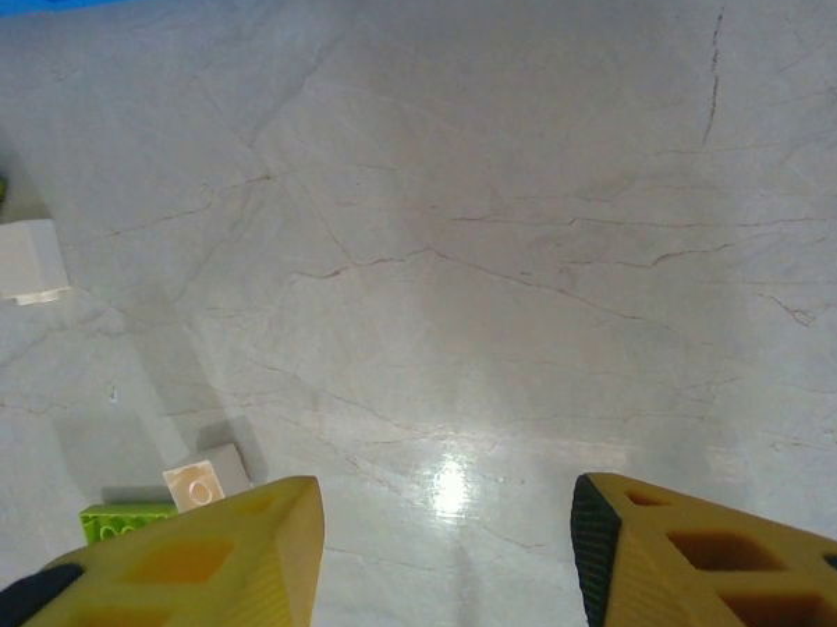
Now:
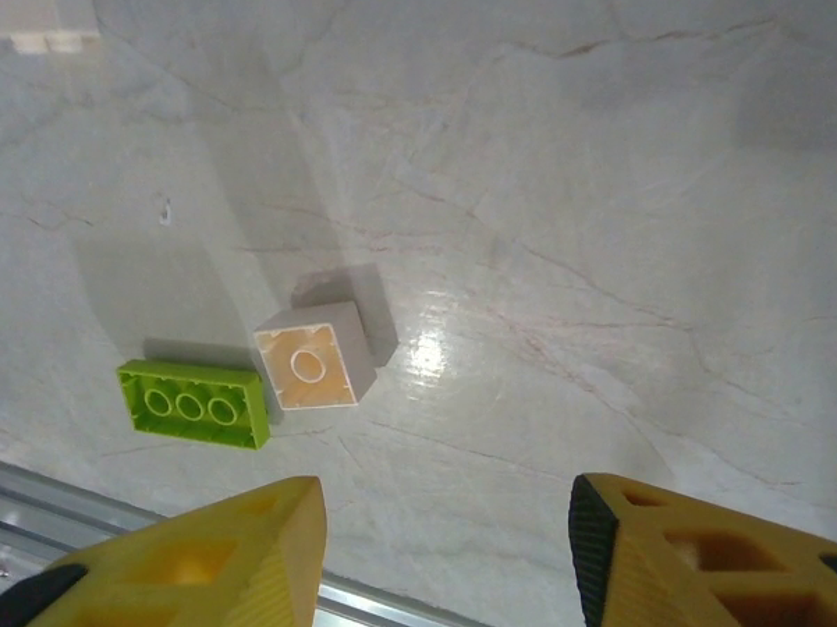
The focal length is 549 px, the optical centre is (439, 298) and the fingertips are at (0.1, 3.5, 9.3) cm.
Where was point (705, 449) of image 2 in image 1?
[477, 526]
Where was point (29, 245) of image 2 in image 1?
[25, 428]
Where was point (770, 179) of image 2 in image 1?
[455, 336]
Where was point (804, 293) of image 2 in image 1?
[499, 405]
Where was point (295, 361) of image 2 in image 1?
[192, 490]
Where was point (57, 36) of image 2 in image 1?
[43, 294]
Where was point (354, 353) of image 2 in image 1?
[234, 480]
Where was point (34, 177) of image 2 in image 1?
[29, 380]
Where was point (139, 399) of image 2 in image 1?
[97, 535]
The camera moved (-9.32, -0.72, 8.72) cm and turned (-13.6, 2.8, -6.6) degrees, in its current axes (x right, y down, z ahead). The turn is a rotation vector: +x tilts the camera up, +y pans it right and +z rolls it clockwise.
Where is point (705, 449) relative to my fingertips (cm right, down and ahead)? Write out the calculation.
Same point in image 1: (477, 526)
Lens distortion: small
Without the rotation = (477, 526) rotated by (13.6, -2.8, 6.6) degrees = (431, 386)
Shift in x = 431 - 705 = -274 px
Pixels from centre = 431 - 439 = -8 px
Depth = (focal length * move right - pixels from centre * move ahead) / shift = (549 * (-9.32) - (-8) * 8.72) / (-274) = (-5116.68 - (-69.76)) / (-274) = -5046.92 / (-274) = 18.4 cm
Right of the camera = (x - centre x) * depth / focal length = (705 - 439) * 18.4 / 549 = 8.9 cm
Down from the camera = (y - centre y) * depth / focal length = (449 - 298) * 18.4 / 549 = 5.1 cm
From the fingertips = (right, down, depth) - fingertips = (8.9, 5.1, 18.4) - (0.1, 3.5, 9.3) = (8.8, 1.6, 9.1) cm
Between the fingers? no
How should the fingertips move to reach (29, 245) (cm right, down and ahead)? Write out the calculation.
Same point in image 1: (25, 428)
Lens distortion: too large to triangulate
Depth ~ 23.3 cm
Right of the camera ~ -17.6 cm
Down from the camera ~ -2.3 cm
From the fingertips = (right, down, depth) - fingertips = (-17.6, -2.3, 23.3) - (0.1, 3.5, 9.3) = (-17.7, -5.8, 14.0) cm
Between the fingers? no
